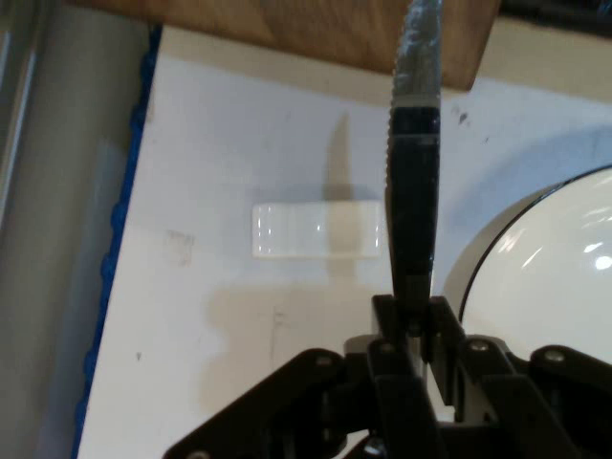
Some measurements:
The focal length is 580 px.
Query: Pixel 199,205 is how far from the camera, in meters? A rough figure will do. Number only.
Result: 0.35
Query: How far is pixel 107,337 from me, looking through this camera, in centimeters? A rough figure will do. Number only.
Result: 36
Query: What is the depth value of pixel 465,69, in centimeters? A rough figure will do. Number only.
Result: 29
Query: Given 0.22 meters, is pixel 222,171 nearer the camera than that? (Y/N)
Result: N.
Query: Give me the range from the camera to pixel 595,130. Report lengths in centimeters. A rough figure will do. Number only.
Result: 31
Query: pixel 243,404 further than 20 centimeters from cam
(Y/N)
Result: N.
